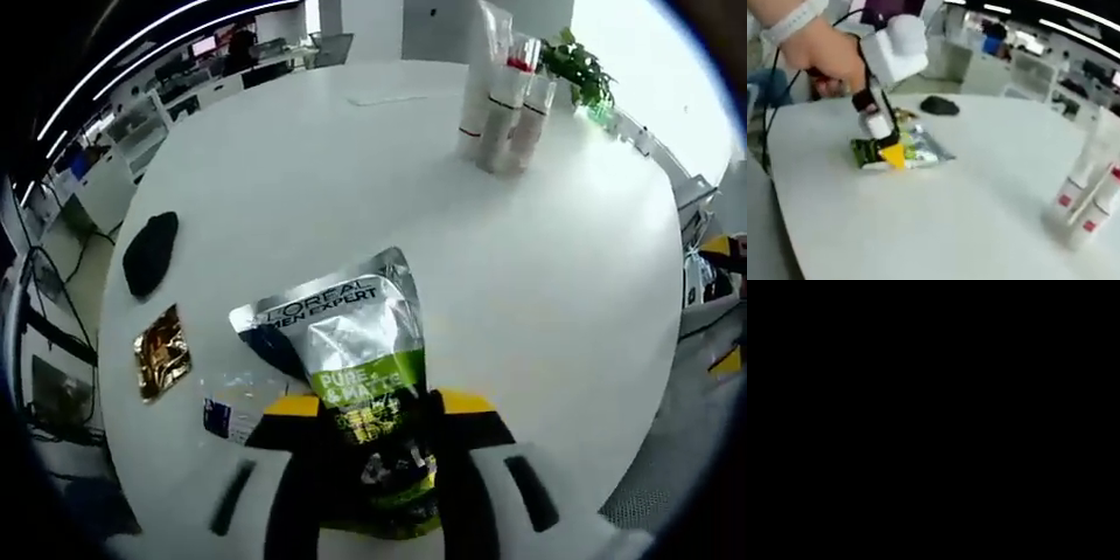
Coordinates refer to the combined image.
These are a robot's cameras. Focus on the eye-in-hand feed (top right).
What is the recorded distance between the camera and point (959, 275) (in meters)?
0.212

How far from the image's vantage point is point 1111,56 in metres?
3.194

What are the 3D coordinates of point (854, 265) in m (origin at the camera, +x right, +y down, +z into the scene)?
(-0.075, 0.117, 0.192)

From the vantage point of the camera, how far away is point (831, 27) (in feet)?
0.748

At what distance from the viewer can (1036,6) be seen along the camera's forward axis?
144.84 inches

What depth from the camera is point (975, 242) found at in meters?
0.256

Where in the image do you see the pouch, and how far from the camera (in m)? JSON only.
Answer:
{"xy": [915, 149], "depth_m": 0.389}

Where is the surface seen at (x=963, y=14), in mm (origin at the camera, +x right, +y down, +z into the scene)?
(582, -2485, 4186)

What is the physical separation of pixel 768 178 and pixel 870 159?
14.7cm

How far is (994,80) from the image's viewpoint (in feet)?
8.687

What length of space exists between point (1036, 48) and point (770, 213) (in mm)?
4541

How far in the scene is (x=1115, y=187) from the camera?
24.9 cm

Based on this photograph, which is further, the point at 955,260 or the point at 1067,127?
the point at 1067,127

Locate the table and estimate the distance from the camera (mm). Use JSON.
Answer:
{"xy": [949, 241], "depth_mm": 249}

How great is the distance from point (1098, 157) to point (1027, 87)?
189.2cm

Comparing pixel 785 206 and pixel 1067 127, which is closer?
pixel 785 206

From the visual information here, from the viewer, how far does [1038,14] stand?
3724 mm

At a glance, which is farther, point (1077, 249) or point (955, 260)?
point (1077, 249)

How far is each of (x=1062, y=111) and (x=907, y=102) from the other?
202.5 cm
